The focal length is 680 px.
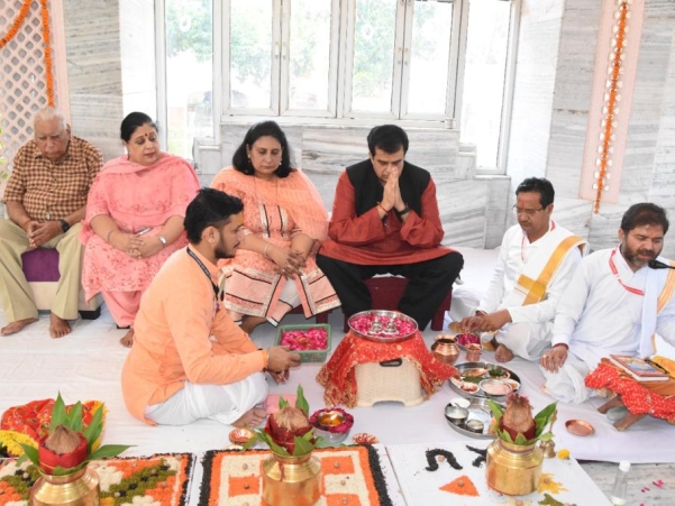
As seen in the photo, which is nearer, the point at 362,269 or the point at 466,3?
the point at 362,269

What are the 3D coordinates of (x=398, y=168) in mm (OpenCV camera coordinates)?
(370, -514, 4140)

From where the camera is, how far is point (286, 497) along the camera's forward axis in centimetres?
199

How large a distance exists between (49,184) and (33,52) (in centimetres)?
114

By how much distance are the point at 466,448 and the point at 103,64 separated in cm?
397

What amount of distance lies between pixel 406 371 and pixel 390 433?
0.32 m

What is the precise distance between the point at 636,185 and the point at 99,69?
14.4 feet

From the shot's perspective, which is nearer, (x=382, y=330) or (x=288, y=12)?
(x=382, y=330)

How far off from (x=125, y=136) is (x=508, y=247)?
2.47 m

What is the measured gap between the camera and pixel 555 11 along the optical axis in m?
5.73

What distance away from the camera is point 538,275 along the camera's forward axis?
12.3 ft

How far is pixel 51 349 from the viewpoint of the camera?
4007mm

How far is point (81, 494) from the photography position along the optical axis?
1899 mm

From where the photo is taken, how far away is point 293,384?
356cm

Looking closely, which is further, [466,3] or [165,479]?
[466,3]

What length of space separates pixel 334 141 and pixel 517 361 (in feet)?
9.72

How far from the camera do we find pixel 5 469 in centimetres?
226

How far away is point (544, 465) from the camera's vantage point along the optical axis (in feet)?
7.70

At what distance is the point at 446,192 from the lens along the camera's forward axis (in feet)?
21.1

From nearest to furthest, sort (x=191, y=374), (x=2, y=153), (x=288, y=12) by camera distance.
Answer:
(x=191, y=374)
(x=2, y=153)
(x=288, y=12)

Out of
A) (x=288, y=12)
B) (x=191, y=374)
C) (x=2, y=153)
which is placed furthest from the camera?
(x=288, y=12)

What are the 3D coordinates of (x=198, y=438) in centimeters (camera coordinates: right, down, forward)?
(-61, 81, 299)

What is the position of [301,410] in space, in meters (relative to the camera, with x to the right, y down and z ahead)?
(-0.11, 0.48, 2.08)
